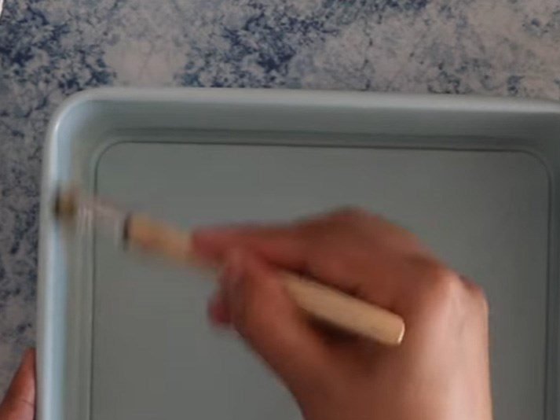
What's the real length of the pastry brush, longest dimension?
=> about 6.5 inches
